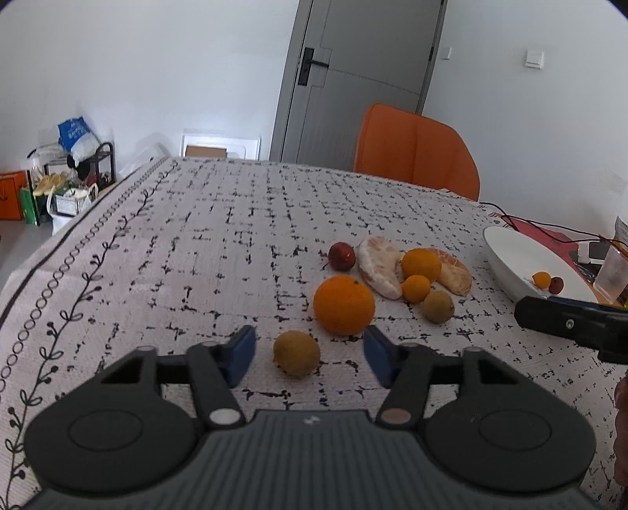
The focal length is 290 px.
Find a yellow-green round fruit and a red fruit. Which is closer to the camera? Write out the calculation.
Yellow-green round fruit: at (295, 349), depth ~ 15.7 cm
Red fruit: at (341, 255), depth ~ 25.1 cm
Compare the depths: 15.7 < 25.1
Closer to the camera: yellow-green round fruit
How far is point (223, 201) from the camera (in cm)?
33.3
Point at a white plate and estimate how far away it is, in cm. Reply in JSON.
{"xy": [515, 255], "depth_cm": 35.1}
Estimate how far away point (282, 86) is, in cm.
142.0
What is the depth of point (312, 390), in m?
0.156
